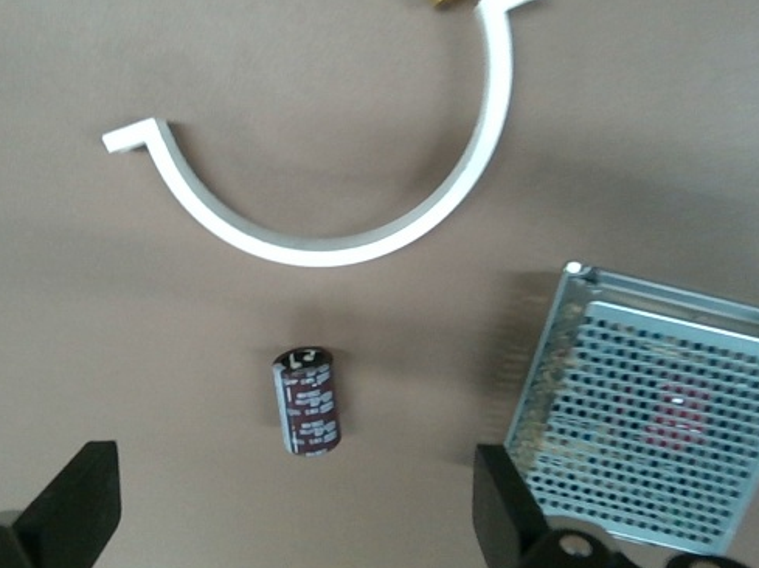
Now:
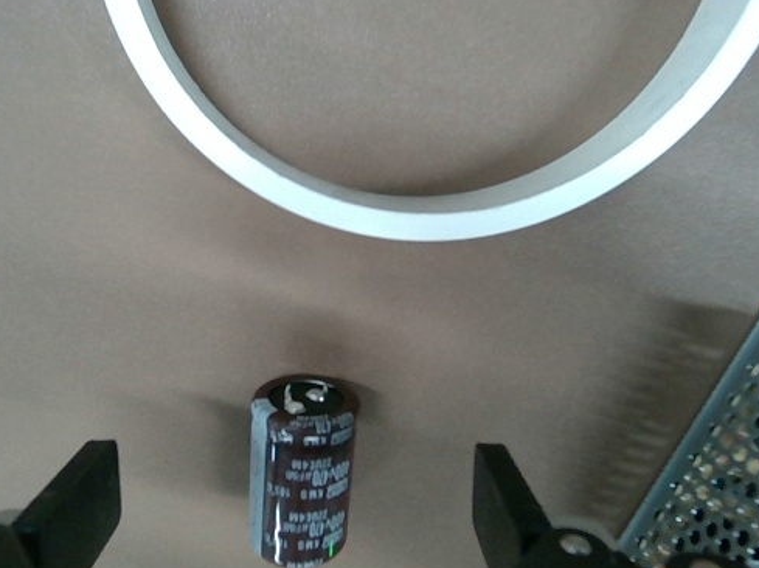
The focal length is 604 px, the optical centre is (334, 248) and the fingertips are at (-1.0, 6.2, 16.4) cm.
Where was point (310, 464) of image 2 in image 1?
[307, 394]
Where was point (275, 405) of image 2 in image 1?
[285, 365]
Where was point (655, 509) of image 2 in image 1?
[526, 399]
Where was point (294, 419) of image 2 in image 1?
[295, 371]
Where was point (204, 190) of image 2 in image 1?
[225, 252]
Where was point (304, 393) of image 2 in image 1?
[301, 357]
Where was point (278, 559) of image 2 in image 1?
[298, 451]
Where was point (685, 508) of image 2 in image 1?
[539, 395]
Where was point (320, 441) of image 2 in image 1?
[310, 381]
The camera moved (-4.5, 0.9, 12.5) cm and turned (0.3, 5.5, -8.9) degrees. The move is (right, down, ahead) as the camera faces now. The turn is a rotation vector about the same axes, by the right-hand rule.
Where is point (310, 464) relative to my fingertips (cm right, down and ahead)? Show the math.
Match in image 1: (307, 394)
Lens distortion: small
Corrected for the turn = (307, 394) rotated by (-0.3, -5.5, 8.9) degrees = (226, 388)
Shift in x = 226 - 310 = -84 px
Pixels from centre = 226 - 334 = -108 px
Depth = (focal length × move right - pixels from centre × move ahead) / shift = (604 × (-4.5) - (-108) × 12.5) / (-84) = (-2718 - (-1350)) / (-84) = -1368 / (-84) = 16.3 cm
Right of the camera = (x - centre x) × depth / focal length = (310 - 334) × 16.3 / 604 = -0.6 cm
Down from the camera = (y - centre y) × depth / focal length = (464 - 248) × 16.3 / 604 = 5.8 cm
From the fingertips = (right, down, depth) - fingertips = (-0.6, 5.8, 16.3) - (-1.0, 6.2, 16.4) = (0.4, -0.4, -0.1) cm
If I closed now, would that point be between the fingertips? yes
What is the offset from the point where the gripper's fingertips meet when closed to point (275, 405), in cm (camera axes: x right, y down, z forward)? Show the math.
Match in image 1: (285, 365)
Lens distortion: small
Corrected for the turn = (285, 365) rotated by (-0.3, -5.5, 8.9) degrees = (208, 356)
Shift in x = 208 - 275 = -67 px
Pixels from centre = 208 - 334 = -126 px
Depth = (focal length × move right - pixels from centre × move ahead) / shift = (604 × (-4.5) - (-126) × 12.5) / (-67) = (-2718 - (-1575)) / (-67) = -1143 / (-67) = 17.1 cm
Right of the camera = (x - centre x) × depth / focal length = (275 - 334) × 17.1 / 604 = -1.7 cm
Down from the camera = (y - centre y) × depth / focal length = (405 - 248) × 17.1 / 604 = 4.4 cm
From the fingertips = (right, down, depth) - fingertips = (-1.7, 4.4, 17.1) - (-1.0, 6.2, 16.4) = (-0.7, -1.8, 0.7) cm
If I closed now, would that point be between the fingertips? maybe
